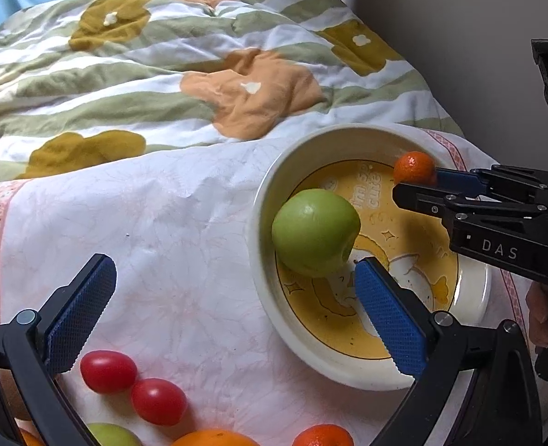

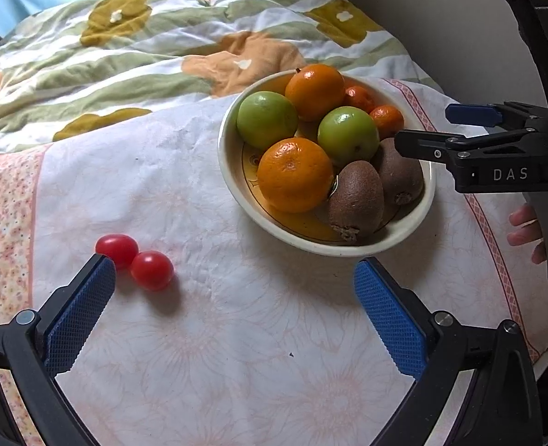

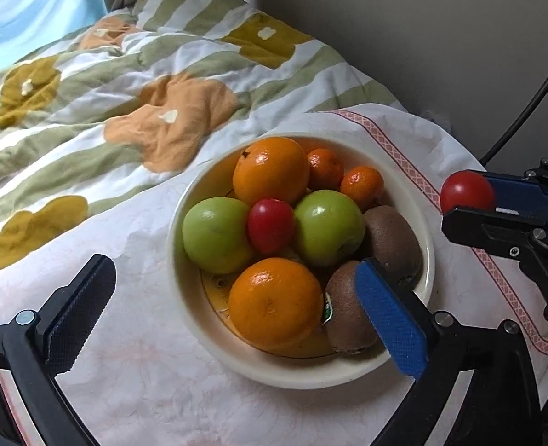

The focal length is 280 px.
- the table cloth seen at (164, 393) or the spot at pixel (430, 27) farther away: the spot at pixel (430, 27)
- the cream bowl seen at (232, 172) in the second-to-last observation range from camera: 220 millimeters
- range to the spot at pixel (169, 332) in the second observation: 195 millimeters
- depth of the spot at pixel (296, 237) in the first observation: 156 millimeters
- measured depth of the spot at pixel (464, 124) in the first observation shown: 688 millimeters
